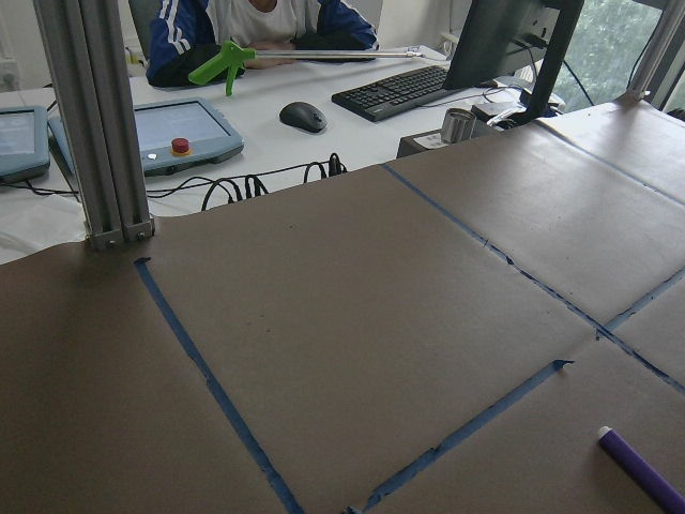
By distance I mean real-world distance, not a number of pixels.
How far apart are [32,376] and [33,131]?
1.709 feet

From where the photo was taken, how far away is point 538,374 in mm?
442

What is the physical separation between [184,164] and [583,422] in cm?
65.2

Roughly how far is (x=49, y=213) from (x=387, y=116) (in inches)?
24.52

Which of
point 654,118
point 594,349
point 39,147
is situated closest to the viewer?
point 594,349

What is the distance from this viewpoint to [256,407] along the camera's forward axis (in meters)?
0.39

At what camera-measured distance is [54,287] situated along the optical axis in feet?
1.44

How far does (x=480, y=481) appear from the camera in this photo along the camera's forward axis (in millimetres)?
372

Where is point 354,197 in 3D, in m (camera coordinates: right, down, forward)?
(0.014, -0.072, 0.575)

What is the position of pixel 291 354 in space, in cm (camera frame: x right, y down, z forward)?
(-4.4, 8.1, 42.5)

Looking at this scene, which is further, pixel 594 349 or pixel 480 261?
pixel 480 261

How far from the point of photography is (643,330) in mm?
492

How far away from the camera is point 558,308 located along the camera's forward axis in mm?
497

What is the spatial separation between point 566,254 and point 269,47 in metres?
0.83

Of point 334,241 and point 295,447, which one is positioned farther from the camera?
point 334,241

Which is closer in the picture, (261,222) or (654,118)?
(261,222)

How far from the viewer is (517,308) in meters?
0.49

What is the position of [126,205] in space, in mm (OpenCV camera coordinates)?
(-202, -51, 465)

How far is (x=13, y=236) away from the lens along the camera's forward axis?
574 mm

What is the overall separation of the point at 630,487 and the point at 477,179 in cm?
37.5

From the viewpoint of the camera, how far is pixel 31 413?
0.36 metres

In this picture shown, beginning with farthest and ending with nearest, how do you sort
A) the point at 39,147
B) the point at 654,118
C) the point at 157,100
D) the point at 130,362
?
the point at 157,100 → the point at 654,118 → the point at 39,147 → the point at 130,362

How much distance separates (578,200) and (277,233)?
0.38m
